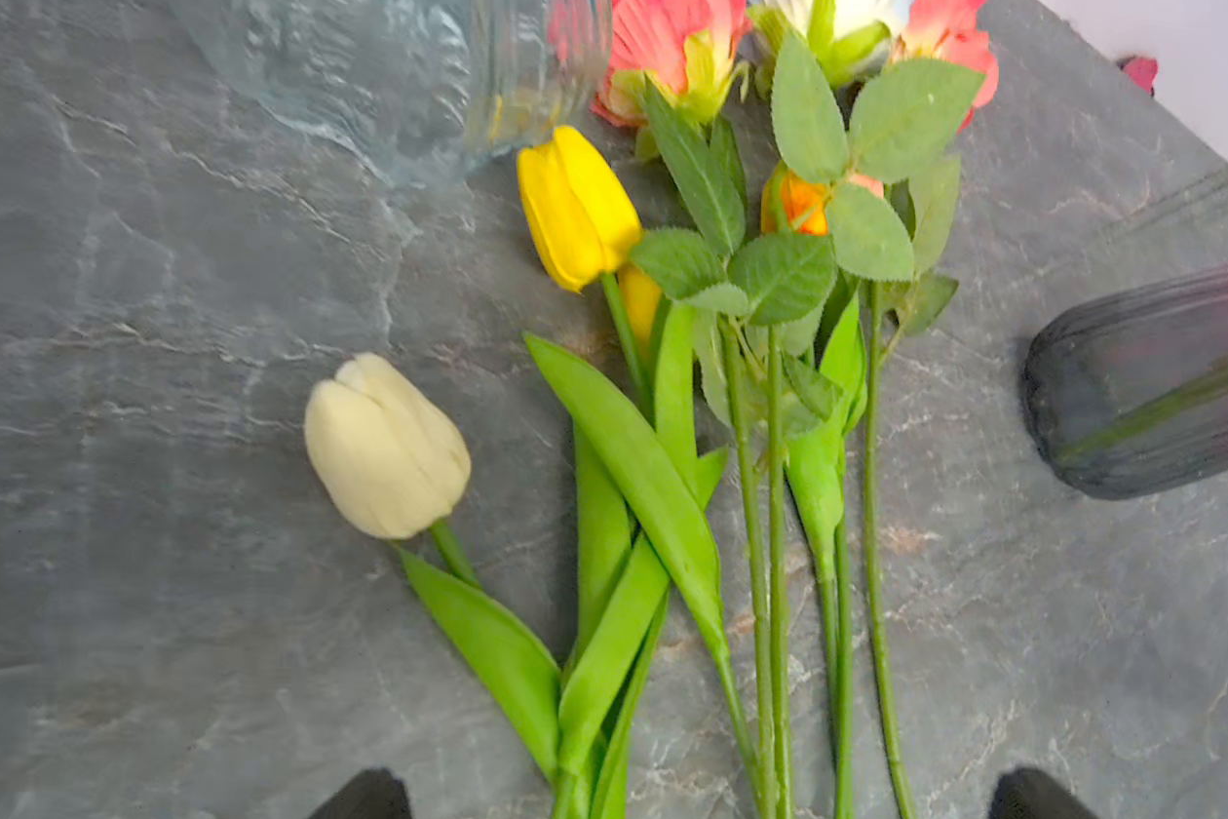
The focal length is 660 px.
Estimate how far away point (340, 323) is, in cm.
19.5
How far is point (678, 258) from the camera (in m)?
0.207
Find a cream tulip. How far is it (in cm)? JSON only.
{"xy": [385, 447], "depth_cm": 16.1}
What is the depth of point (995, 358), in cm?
36.4
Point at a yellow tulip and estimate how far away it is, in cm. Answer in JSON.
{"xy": [580, 214], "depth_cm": 19.8}
